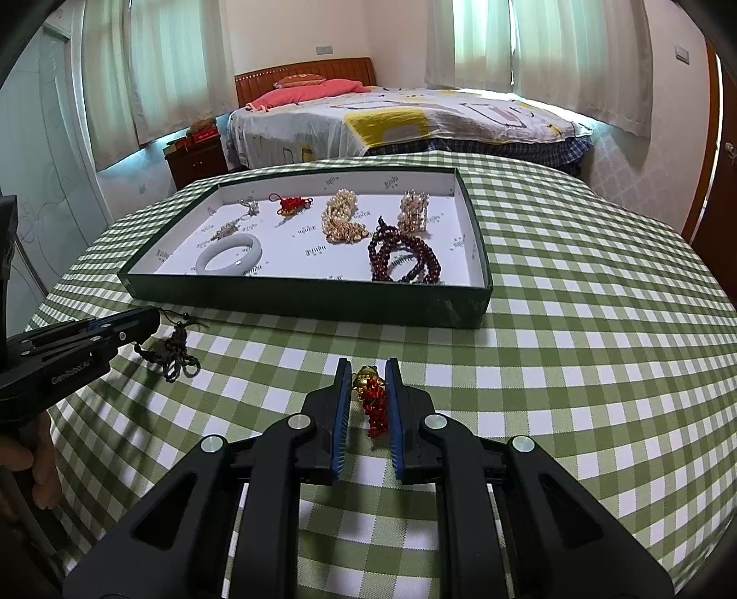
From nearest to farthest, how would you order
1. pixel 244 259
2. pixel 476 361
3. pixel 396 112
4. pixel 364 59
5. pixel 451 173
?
pixel 476 361, pixel 244 259, pixel 451 173, pixel 396 112, pixel 364 59

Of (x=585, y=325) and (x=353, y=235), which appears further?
(x=353, y=235)

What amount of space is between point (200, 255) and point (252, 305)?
0.11 meters

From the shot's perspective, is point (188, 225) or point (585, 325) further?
point (188, 225)

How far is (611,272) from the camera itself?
199 millimetres

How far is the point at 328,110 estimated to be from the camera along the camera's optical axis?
0.65m

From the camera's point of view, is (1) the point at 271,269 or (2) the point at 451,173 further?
(2) the point at 451,173

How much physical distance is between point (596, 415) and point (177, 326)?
11.55 inches

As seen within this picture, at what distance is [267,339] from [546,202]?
1.187 ft

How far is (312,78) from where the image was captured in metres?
1.75

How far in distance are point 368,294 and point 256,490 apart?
12.4cm

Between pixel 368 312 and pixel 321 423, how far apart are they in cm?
10.1

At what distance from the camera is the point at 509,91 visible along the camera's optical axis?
50.04 inches

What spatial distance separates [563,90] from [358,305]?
1704 millimetres

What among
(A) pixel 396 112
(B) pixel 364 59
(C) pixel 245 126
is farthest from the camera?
(B) pixel 364 59

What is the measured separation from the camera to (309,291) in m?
0.17

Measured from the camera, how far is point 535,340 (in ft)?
0.52

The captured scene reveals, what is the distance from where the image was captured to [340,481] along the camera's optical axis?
11.1 cm

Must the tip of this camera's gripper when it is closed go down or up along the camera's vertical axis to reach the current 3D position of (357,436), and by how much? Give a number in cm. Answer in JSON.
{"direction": "down", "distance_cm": 3.2}

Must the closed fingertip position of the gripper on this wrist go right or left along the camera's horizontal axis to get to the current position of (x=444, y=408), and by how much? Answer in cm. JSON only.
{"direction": "right", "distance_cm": 3.8}

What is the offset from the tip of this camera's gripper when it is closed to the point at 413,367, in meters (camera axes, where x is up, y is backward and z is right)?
(-0.003, -0.026, 0.024)

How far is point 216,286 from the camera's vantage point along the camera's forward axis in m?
0.18

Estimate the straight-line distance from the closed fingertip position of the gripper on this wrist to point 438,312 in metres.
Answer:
0.06

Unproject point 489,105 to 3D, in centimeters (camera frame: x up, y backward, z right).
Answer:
(81.0, -91.5, 51.0)

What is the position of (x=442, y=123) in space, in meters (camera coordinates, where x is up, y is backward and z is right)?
(0.454, -0.625, 0.195)

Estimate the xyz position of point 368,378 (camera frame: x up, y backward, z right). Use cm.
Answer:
(-3.6, -12.3, 0.0)

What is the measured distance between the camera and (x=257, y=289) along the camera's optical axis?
17.5 cm
